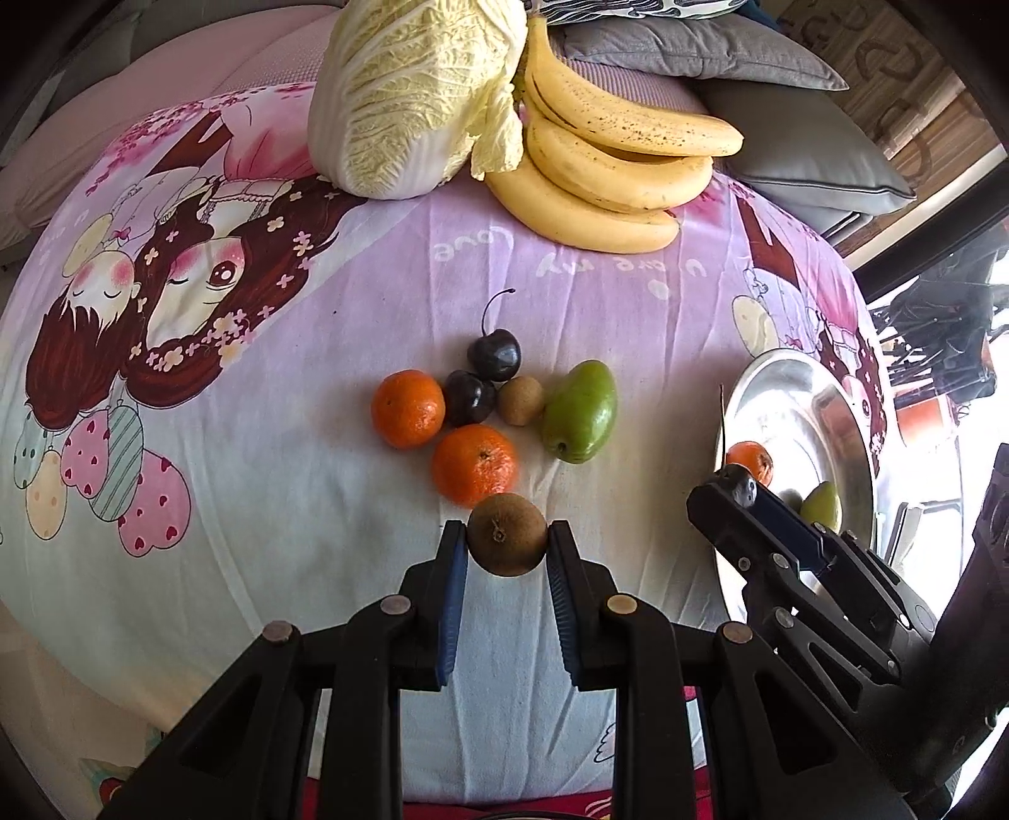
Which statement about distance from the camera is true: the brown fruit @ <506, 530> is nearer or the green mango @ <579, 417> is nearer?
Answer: the brown fruit is nearer
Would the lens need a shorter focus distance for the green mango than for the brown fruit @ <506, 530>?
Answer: no
